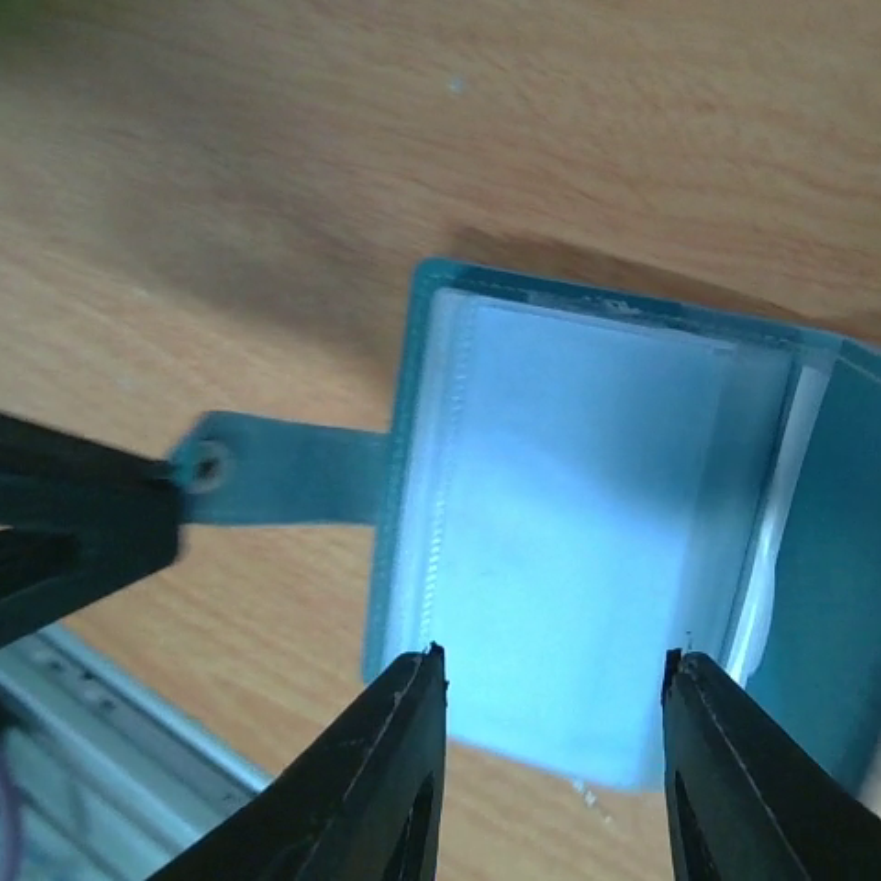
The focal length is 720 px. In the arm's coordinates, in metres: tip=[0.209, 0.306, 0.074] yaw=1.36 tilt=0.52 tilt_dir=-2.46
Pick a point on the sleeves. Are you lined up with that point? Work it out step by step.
Sleeves: pixel (584, 524)
Going straight down, the gripper lands at: (657, 580)
Error right in the image ≈ -0.013 m
Error up in the image ≈ 0.010 m
Image right, in the arm's axes = (cos(yaw), sin(yaw)) = (cos(1.36), sin(1.36)) = (0.209, 0.978)
Image up, in the arm's axes = (-sin(yaw), cos(yaw)) = (-0.978, 0.209)
Move = error right * image right + error up * image up = -0.013 * (0.209, 0.978) + 0.010 * (-0.978, 0.209) = (-0.012, -0.011) m
New position = tip + move = (0.209, 0.306) + (-0.012, -0.011) = (0.197, 0.295) m
Distance to move = sqrt((-0.012)^2 + (-0.011)^2) = 0.016 m
Lined up (within 0.02 m)? 0.016 < 0.02, so yes
